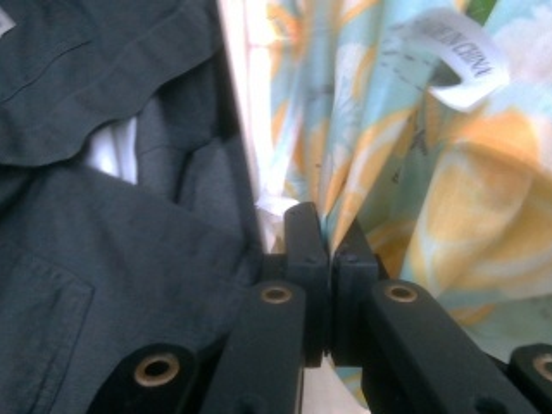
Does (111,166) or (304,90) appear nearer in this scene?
(304,90)

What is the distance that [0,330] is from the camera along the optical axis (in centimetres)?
18.8

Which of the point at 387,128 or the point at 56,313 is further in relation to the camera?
the point at 56,313

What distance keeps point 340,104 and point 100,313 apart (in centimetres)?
17.0

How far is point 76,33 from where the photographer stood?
0.243 metres

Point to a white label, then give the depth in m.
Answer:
[456, 56], 0.084 m

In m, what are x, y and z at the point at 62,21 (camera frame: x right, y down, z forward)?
(-0.138, -0.121, 0.244)

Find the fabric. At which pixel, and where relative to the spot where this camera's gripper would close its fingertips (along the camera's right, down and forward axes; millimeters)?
[475, 199], offset (36, -8, -26)

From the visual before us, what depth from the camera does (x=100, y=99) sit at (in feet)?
0.760

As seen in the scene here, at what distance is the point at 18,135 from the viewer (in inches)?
8.73

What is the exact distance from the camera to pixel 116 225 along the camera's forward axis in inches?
8.37

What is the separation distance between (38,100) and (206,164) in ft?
0.357

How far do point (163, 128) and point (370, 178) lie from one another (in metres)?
0.173

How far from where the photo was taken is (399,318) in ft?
0.207

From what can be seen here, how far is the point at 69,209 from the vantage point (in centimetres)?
21.4

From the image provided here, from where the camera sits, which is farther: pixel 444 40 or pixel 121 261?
pixel 121 261

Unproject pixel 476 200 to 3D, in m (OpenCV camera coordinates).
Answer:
(0.047, -0.001, 0.086)

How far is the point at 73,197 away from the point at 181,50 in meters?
0.113

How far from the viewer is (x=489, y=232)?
0.086m
